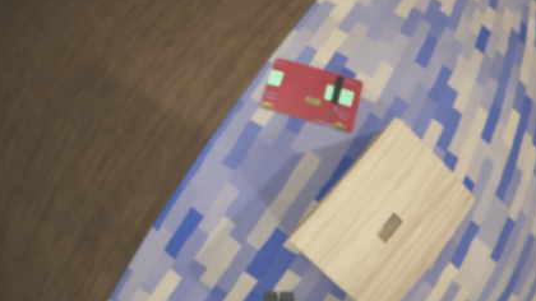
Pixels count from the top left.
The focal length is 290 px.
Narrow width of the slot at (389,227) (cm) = 1.1
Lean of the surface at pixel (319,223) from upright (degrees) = 90
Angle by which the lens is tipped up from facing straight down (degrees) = 13
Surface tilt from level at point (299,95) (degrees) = 0
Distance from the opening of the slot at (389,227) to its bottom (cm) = 0.6
